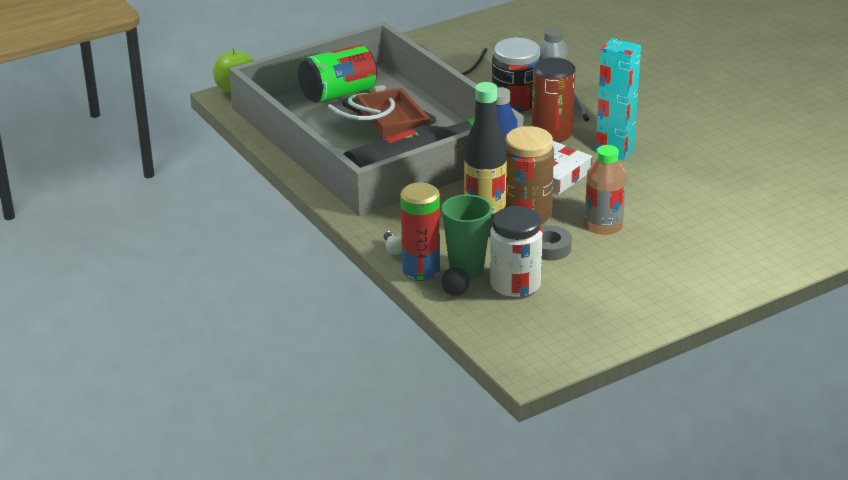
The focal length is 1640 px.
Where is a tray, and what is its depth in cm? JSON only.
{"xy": [400, 114], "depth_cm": 260.1}
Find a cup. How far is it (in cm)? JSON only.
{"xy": [467, 232], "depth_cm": 224.8}
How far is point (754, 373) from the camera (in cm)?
358.8
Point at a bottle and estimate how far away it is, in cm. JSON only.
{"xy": [605, 193], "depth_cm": 235.2}
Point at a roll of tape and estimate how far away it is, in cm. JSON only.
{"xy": [558, 243], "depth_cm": 234.0}
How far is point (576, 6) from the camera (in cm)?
302.5
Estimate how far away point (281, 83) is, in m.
2.738
